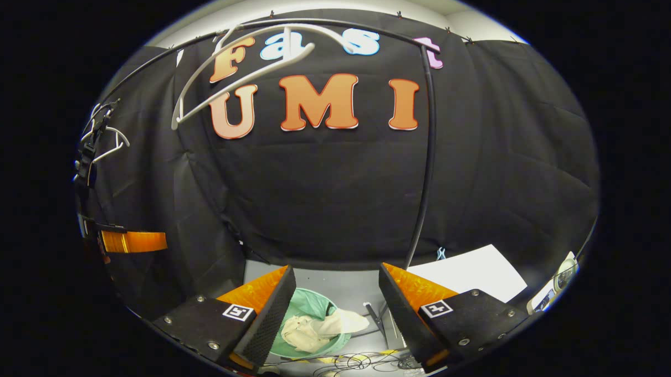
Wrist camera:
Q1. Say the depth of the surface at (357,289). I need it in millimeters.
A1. 1071 mm

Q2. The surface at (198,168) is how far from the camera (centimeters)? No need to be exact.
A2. 89 cm

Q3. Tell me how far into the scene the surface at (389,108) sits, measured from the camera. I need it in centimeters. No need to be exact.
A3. 78 cm

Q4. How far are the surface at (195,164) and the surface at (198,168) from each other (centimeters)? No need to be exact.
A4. 4 cm

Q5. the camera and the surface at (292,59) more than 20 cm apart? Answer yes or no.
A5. no

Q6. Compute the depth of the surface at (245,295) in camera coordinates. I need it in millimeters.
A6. 81 mm

